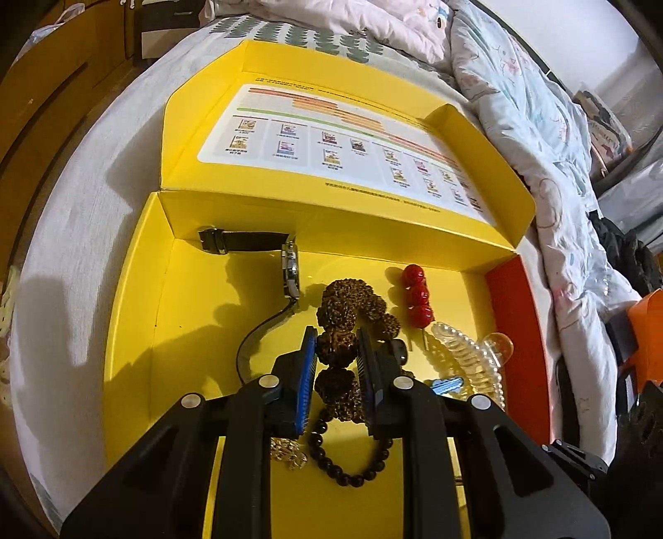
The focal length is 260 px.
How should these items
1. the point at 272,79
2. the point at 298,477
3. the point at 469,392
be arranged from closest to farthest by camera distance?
the point at 298,477 → the point at 469,392 → the point at 272,79

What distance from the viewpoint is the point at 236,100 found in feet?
0.67

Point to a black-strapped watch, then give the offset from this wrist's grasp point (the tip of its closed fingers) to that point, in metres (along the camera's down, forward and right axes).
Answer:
(290,265), offset (-0.037, 0.024, -0.025)

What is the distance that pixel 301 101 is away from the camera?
24.0 cm

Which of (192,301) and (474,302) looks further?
(474,302)

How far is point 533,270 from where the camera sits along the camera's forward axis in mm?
315

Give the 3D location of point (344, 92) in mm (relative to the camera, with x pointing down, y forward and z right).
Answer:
(-253, 302, 17)

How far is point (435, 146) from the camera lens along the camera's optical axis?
0.958 feet

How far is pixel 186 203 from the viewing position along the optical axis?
14.4 cm

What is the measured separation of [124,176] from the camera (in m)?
0.16

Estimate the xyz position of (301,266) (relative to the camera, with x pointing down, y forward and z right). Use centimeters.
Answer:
(-0.3, 19.6, -2.5)

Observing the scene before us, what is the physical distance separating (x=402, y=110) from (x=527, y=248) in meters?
0.30

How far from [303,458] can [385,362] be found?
99 mm

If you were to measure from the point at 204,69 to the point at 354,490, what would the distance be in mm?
324

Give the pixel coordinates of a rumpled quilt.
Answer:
(539,125)

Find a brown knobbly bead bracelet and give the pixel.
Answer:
(337,350)

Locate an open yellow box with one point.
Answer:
(137, 332)

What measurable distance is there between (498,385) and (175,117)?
0.30 m

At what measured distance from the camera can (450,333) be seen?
182 millimetres

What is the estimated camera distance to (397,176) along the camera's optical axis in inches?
8.23

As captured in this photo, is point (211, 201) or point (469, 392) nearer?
point (211, 201)
